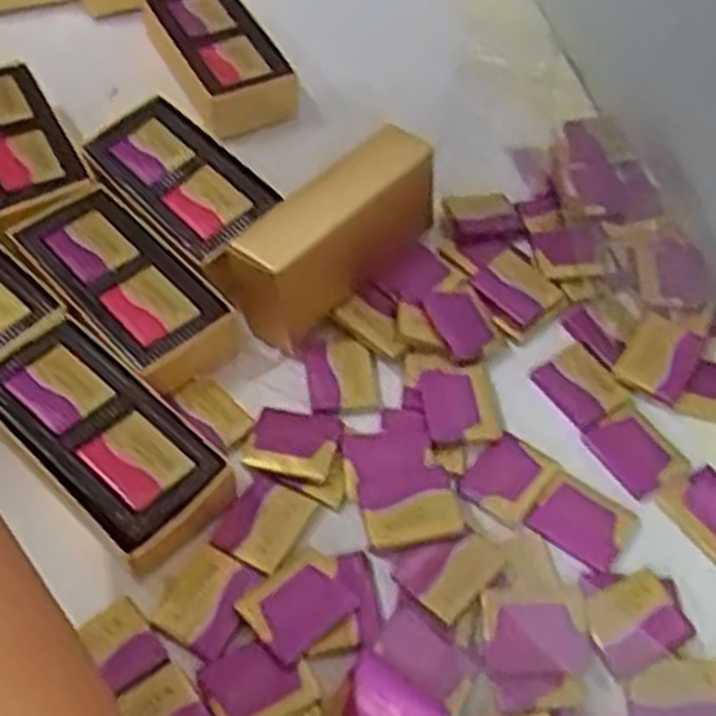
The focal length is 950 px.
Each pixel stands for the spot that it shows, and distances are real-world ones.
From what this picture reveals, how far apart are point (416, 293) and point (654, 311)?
0.118m

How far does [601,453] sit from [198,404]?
0.186 metres

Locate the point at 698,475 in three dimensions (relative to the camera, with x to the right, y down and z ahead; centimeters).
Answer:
(15.2, 5.2, 42.5)

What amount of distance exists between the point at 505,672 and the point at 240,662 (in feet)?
0.332

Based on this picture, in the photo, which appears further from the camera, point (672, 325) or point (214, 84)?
point (214, 84)

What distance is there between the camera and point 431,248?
1.654 ft

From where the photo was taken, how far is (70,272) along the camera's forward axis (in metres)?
0.458

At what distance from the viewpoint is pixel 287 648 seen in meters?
0.371

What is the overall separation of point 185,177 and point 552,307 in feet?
0.658

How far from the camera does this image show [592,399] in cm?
45.1

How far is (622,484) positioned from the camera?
1.390 feet

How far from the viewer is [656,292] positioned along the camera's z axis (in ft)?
1.553

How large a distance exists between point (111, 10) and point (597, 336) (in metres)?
0.377

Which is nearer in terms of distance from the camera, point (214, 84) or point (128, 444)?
point (128, 444)

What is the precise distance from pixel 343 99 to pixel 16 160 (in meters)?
0.234

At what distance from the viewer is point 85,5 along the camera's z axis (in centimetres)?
61.5

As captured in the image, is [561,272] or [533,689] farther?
[561,272]

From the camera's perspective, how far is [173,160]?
49.9 cm

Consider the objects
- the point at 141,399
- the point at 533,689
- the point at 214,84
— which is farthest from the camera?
the point at 214,84

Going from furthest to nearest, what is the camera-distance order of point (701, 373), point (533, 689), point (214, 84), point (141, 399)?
point (214, 84), point (701, 373), point (141, 399), point (533, 689)

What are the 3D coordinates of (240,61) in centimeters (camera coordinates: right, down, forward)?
(-6.9, -17.4, 55.6)

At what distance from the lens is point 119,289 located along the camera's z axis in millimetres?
452

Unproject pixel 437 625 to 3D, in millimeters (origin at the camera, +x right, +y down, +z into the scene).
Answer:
(31, 104, 374)
